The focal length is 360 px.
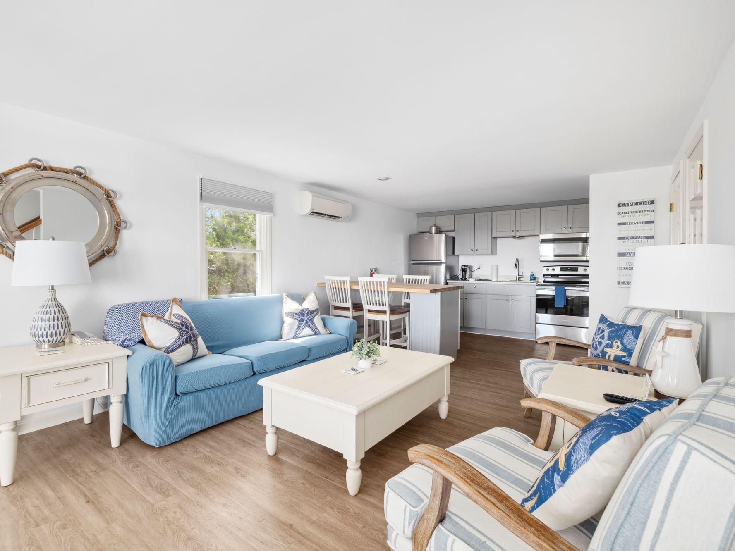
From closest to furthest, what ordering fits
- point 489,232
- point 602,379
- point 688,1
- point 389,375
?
point 688,1 → point 602,379 → point 389,375 → point 489,232

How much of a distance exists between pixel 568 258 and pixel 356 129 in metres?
4.50

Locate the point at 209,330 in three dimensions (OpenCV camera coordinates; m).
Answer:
(-1.45, 0.50, 3.34)

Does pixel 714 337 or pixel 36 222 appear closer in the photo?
pixel 714 337

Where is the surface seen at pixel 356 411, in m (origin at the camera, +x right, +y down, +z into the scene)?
(-0.06, 0.70, 1.87)

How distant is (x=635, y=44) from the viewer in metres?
1.81

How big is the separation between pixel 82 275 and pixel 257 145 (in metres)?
1.74

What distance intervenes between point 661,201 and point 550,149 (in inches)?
66.9

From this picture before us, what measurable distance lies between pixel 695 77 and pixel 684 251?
57.8 inches

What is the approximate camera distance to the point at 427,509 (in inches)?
45.2

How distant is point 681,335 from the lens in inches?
61.9

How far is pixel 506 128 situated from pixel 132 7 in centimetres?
250

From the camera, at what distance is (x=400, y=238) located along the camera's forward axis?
703cm

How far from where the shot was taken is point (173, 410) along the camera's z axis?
2.44 metres

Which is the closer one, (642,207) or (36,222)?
(36,222)

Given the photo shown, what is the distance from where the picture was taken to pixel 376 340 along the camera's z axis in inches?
201

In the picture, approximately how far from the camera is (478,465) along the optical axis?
1.38 meters

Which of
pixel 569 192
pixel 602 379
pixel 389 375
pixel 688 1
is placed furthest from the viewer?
pixel 569 192

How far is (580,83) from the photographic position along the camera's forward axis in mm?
2197

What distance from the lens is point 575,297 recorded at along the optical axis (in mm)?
5594

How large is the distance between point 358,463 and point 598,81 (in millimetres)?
2586

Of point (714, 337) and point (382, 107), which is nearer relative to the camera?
point (714, 337)

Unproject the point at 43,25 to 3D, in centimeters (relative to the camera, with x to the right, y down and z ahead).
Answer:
(-150, -116, 169)
